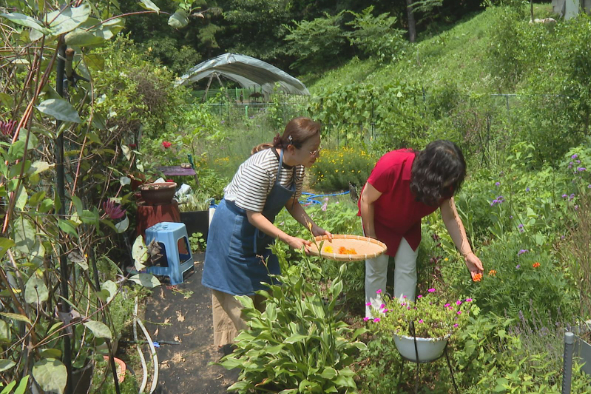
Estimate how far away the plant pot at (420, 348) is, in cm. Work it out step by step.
Edges: (393, 341), (447, 344)
Actual span ≈ 25.6 cm
Apparent span = √((447 − 393)² + (344 − 341)²) = 54 px
Focal length ≈ 560 px
Depth = focal length × actual span ÷ apparent span = 560 × 25.6 ÷ 54 = 265.5 cm
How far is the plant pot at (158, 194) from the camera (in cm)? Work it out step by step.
Edges: (140, 192), (176, 190)
Actual span ≈ 32.6 cm
Apparent span = √((176 − 140)² + (192 − 190)²) = 36 px
Depth = focal length × actual span ÷ apparent span = 560 × 32.6 ÷ 36 = 507.1 cm
